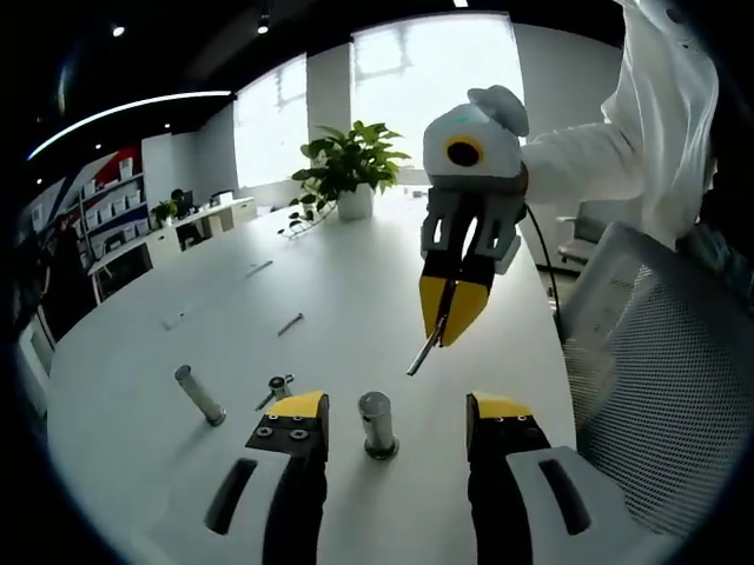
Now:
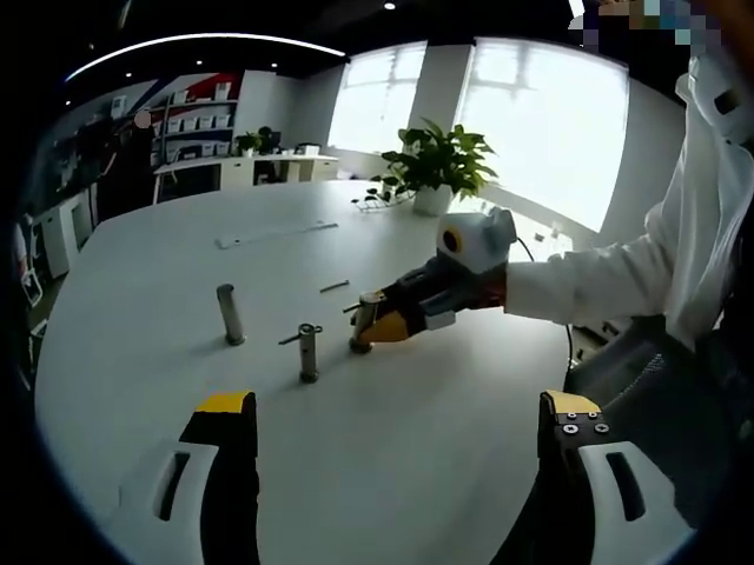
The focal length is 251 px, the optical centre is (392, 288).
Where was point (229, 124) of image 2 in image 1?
[141, 199]
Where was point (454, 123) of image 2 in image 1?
[351, 121]
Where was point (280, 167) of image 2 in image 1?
[202, 225]
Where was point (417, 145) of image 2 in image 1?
[323, 155]
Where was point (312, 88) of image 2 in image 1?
[209, 137]
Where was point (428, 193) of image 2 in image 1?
[348, 198]
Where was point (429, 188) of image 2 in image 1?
[347, 193]
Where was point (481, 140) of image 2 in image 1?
[383, 128]
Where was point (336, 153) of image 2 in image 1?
[249, 192]
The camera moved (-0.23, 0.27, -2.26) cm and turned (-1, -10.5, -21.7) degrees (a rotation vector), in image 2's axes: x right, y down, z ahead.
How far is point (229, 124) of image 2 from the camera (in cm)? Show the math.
In image 1: (141, 199)
Lens distortion: too large to triangulate
Depth by eye ≈ 326.0 cm
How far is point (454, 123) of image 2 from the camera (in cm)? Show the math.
In image 1: (351, 121)
Lens distortion: too large to triangulate
Depth by eye ≈ 221.6 cm
